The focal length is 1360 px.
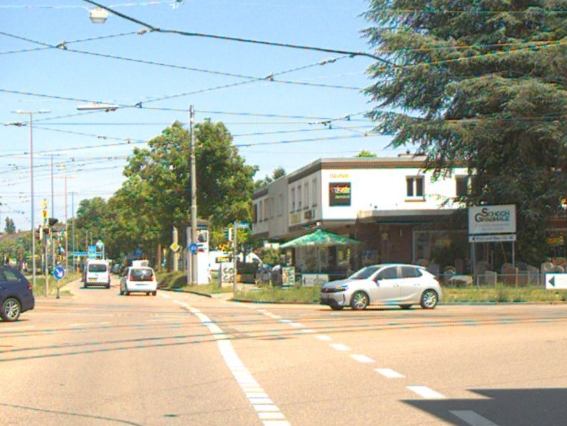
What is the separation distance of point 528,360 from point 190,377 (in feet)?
18.8

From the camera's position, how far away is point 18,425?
42.6 feet

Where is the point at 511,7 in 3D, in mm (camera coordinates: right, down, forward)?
(11309, -9740, 69602)

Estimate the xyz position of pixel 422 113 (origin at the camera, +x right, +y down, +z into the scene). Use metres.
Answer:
(7.12, -4.88, 71.63)

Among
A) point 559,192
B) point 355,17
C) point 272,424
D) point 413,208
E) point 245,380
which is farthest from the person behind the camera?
point 413,208

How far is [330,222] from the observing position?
254 ft

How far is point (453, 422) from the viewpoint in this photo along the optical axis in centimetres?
1332

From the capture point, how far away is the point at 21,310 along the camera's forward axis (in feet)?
118

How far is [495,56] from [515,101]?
3.53 meters

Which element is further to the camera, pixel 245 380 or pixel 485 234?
pixel 485 234

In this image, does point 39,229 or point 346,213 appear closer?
point 39,229

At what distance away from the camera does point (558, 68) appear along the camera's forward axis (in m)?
61.9

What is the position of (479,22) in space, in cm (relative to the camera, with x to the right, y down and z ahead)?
(914, -847, 6538)

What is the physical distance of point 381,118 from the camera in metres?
64.3

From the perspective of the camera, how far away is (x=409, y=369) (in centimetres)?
1951

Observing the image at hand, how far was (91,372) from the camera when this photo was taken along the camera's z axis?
19.0 meters

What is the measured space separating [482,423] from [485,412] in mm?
1007

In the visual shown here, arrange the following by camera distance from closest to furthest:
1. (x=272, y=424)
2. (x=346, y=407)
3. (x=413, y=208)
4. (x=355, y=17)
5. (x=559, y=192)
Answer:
(x=272, y=424)
(x=346, y=407)
(x=559, y=192)
(x=355, y=17)
(x=413, y=208)

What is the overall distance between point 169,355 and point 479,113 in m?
46.3

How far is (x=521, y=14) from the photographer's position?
62.4m

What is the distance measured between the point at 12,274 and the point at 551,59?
31.9 metres

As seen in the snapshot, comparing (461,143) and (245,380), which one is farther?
(461,143)

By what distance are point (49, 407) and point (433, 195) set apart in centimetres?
6485
